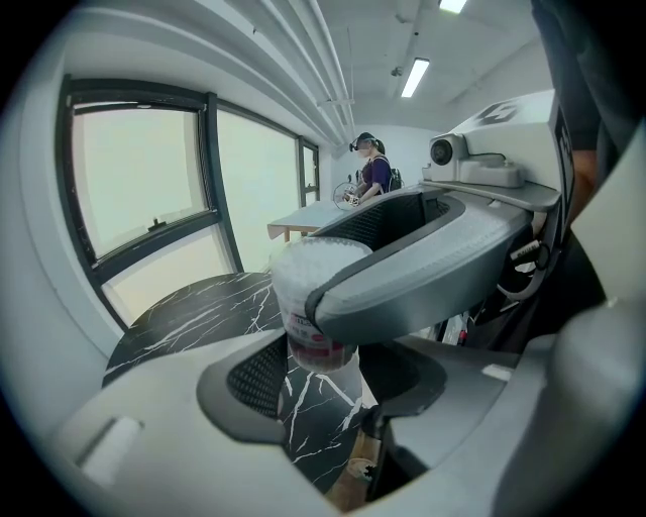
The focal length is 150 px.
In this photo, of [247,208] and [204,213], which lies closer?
[204,213]

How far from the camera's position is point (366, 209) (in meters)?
0.119

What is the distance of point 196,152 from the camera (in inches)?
29.25

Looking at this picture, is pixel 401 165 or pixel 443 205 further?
pixel 401 165

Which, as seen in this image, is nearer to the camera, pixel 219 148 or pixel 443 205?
pixel 443 205

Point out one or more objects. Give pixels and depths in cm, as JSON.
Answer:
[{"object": "lid", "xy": [303, 270], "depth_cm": 5.5}]

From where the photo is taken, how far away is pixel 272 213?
5.881 ft

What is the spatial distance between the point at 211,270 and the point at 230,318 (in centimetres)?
85.8

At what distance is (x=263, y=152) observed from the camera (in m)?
1.459

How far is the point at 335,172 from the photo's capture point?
3741 mm

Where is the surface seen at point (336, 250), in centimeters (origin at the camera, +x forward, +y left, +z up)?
(6.2, -0.5, 0.2)

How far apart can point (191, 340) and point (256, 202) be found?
145.7 centimetres

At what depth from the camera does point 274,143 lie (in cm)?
159.8

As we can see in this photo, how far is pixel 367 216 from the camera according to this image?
0.394 ft

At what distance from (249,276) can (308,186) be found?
105.41 inches

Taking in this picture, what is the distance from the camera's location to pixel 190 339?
32.6cm

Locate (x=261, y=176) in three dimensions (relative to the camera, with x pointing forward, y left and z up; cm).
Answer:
(150.6, 67.1, 86.6)

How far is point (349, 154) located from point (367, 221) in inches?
170.35
